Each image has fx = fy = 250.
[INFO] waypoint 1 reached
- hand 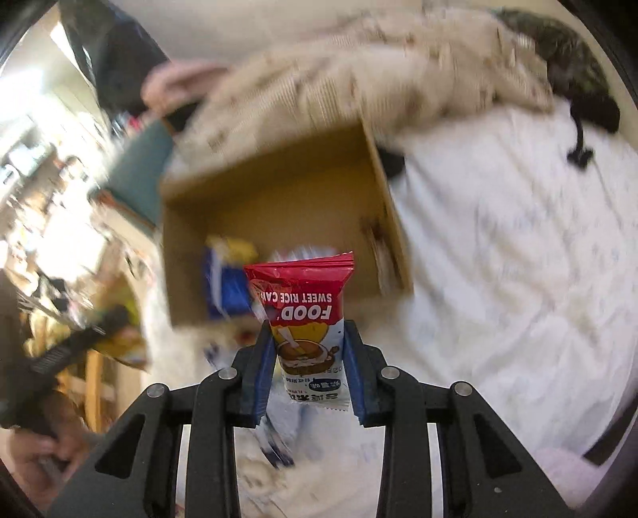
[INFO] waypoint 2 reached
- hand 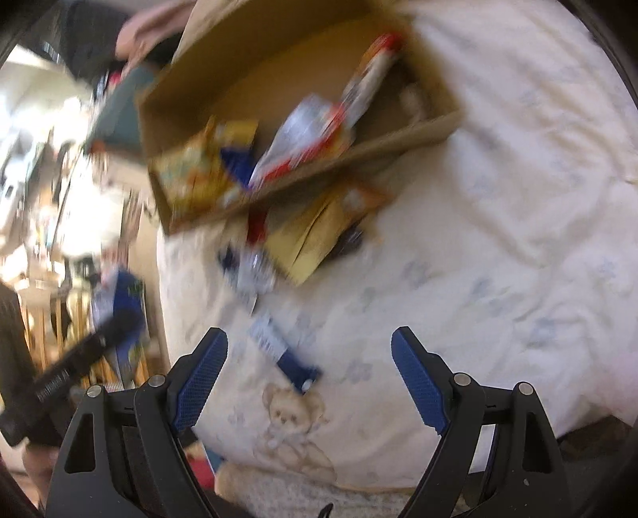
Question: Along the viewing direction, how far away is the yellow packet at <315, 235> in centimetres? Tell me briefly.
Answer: Estimated at 18.6 centimeters.

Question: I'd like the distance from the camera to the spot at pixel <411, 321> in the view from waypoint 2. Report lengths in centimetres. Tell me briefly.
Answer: It's about 17.4 centimeters away.

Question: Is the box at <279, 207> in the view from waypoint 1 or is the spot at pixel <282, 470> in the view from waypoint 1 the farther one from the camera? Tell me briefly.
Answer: Probably the box at <279, 207> in the view from waypoint 1.

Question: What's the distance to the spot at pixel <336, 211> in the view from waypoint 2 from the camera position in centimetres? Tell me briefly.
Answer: The camera is 18.4 centimeters from the spot at pixel <336, 211> in the view from waypoint 2.

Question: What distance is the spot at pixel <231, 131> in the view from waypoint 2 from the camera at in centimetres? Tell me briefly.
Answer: It's 23.6 centimeters away.

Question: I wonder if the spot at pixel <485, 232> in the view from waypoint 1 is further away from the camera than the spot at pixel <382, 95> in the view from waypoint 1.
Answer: no

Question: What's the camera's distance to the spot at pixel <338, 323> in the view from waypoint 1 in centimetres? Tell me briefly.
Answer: 9.9 centimeters.

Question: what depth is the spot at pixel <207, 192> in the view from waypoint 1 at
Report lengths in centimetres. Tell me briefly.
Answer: 30.7 centimeters or so.

